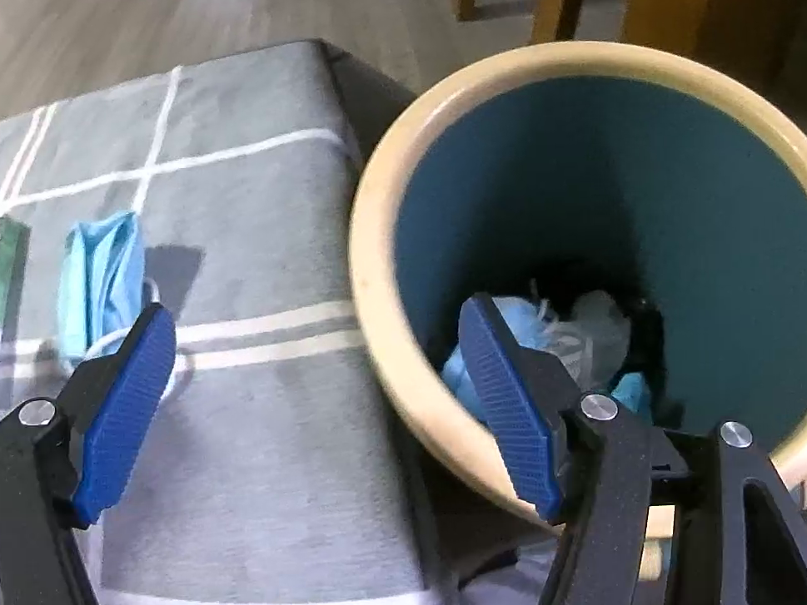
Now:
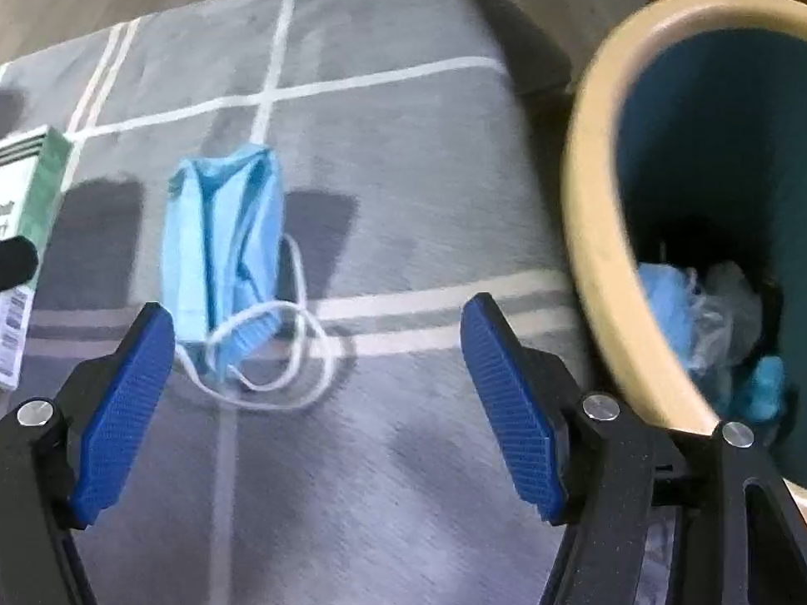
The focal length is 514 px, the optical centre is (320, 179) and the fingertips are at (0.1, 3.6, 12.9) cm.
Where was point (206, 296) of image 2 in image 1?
[86, 324]
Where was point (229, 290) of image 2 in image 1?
[100, 319]
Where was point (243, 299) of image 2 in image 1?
[110, 325]
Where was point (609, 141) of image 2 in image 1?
[391, 195]
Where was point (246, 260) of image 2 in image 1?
[112, 297]
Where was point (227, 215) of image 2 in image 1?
[101, 265]
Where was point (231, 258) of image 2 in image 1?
[101, 296]
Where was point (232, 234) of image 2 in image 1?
[103, 278]
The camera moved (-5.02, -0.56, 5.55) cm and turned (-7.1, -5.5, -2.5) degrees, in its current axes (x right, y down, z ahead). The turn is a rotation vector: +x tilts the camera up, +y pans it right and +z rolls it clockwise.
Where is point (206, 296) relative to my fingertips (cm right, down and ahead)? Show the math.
Same point in image 1: (86, 324)
Lens distortion: too large to triangulate
Depth ~ 17.5 cm
Right of the camera ~ -4.0 cm
Down from the camera ~ 4.1 cm
Offset = (right, down, depth) - fingertips = (-4.0, 4.1, 17.5) - (0.1, 3.6, 12.9) = (-4.1, 0.5, 4.6) cm
Is that point where the fingertips would close? no
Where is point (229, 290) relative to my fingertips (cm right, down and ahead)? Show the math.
Same point in image 1: (100, 319)
Lens distortion: too large to triangulate
Depth ~ 17.2 cm
Right of the camera = (x - centre x) * depth / focal length = (229 - 320) * 17.2 / 514 = -3.0 cm
Down from the camera = (y - centre y) * depth / focal length = (290 - 179) * 17.2 / 514 = 3.7 cm
Offset = (right, down, depth) - fingertips = (-3.0, 3.7, 17.2) - (0.1, 3.6, 12.9) = (-3.1, 0.1, 4.3) cm
Is that point where the fingertips would close? no
